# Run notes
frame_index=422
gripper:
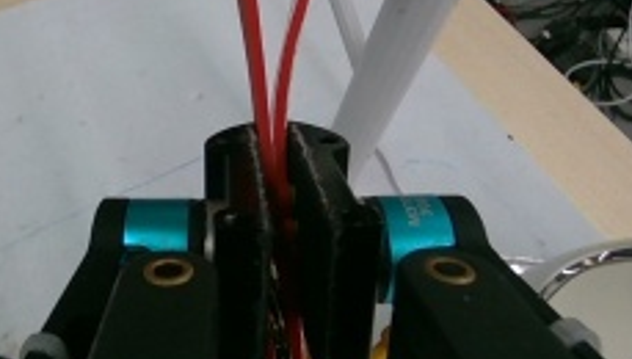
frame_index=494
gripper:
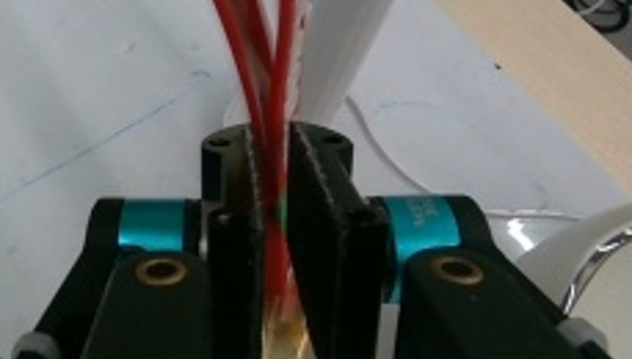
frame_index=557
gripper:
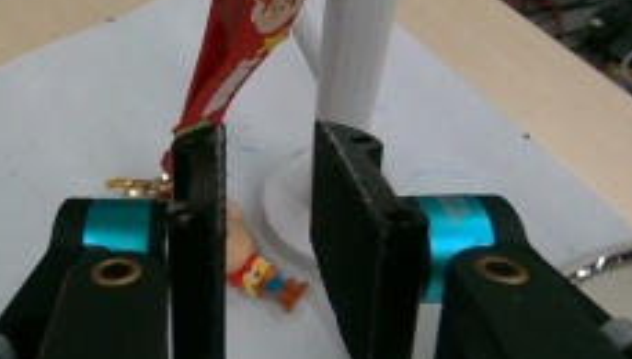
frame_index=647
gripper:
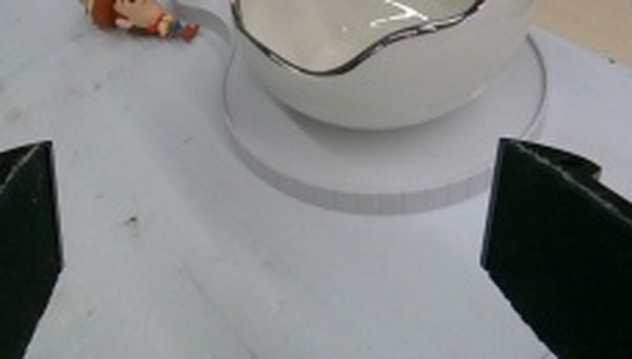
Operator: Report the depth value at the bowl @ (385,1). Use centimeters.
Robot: The range from the camera to the bowl @ (385,1) is 32.8 centimetres.
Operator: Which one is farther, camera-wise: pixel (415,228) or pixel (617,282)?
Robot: Of pixel (415,228) and pixel (617,282), the one farther from the camera is pixel (415,228).
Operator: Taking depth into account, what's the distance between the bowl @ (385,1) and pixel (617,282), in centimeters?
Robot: The actual distance between the bowl @ (385,1) and pixel (617,282) is close to 26.8 centimetres.
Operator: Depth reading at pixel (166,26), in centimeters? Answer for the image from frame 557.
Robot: In camera coordinates, pixel (166,26) has a depth of 33.8 centimetres.
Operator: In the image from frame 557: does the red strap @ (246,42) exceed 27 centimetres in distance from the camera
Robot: Nope.
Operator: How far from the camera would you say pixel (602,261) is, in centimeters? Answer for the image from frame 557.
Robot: The camera is separated from pixel (602,261) by 17.3 centimetres.
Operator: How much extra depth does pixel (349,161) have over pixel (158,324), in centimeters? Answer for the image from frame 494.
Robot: Along the optical axis, pixel (349,161) is offset behind pixel (158,324) by 4.7 centimetres.
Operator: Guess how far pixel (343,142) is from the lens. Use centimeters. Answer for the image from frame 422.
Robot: The distance from the camera to pixel (343,142) is 11.3 centimetres.
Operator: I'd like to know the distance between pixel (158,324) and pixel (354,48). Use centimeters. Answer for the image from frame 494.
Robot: As the crow flies, pixel (158,324) to pixel (354,48) is 12.5 centimetres.
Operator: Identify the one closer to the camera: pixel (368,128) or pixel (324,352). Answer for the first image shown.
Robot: Between pixel (368,128) and pixel (324,352), the one that comes first in depth is pixel (324,352).
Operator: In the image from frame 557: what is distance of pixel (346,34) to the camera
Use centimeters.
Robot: The z-distance from the camera to pixel (346,34) is 17.1 centimetres.
